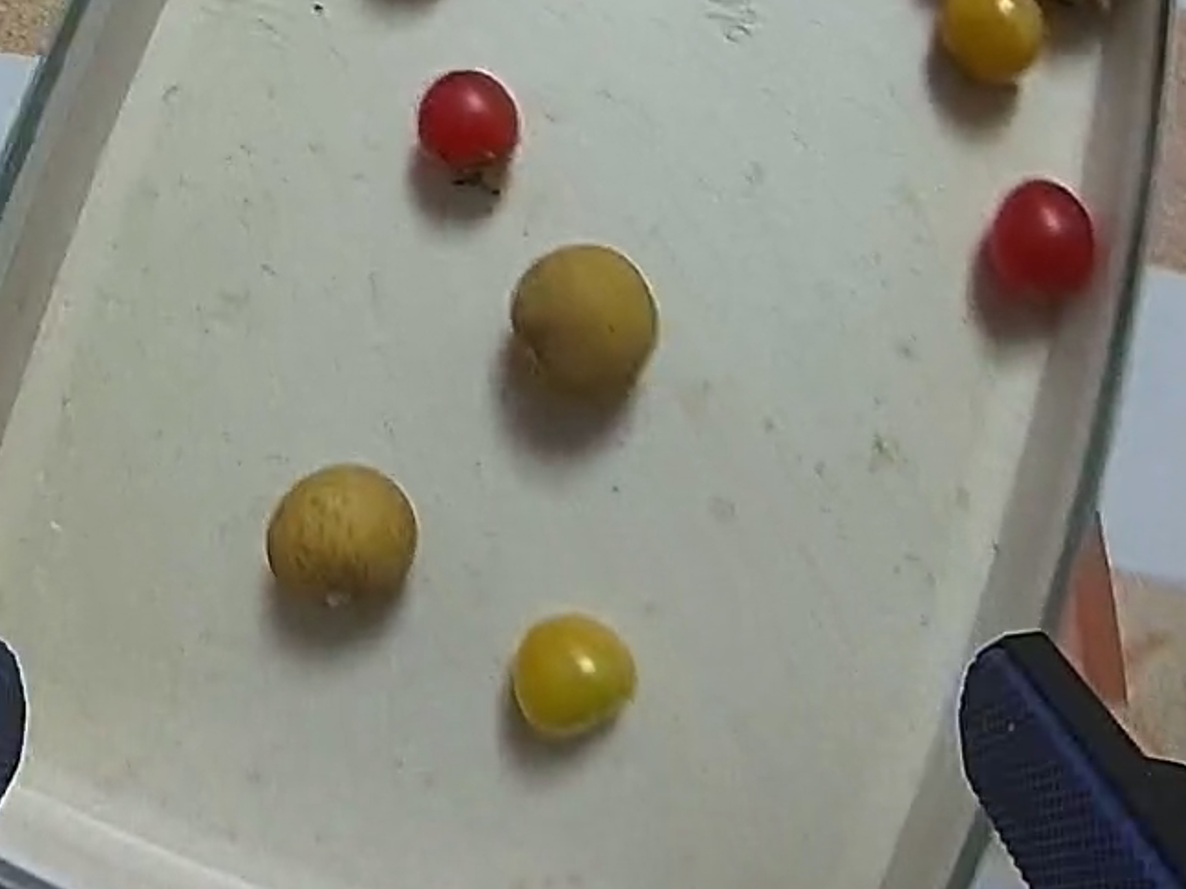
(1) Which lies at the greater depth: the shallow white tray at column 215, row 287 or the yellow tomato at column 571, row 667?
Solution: The shallow white tray
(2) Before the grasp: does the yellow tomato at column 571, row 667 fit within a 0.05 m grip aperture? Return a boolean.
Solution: True
